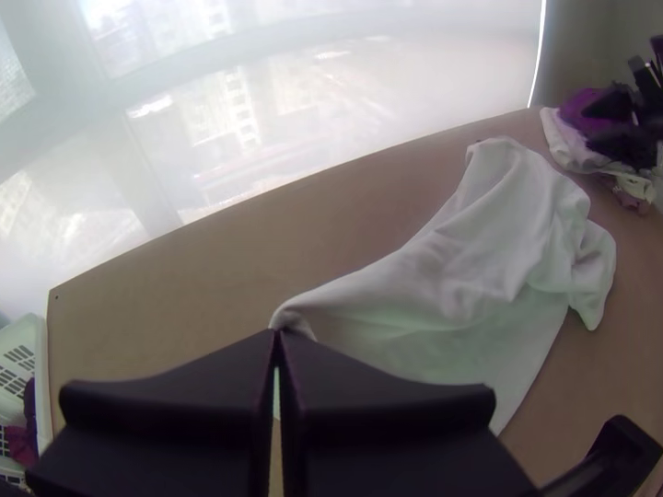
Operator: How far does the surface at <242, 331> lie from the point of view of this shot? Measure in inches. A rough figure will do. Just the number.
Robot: 13
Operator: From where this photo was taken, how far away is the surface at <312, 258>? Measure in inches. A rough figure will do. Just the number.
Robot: 16
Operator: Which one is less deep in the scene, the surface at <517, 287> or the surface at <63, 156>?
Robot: surface at <517, 287>
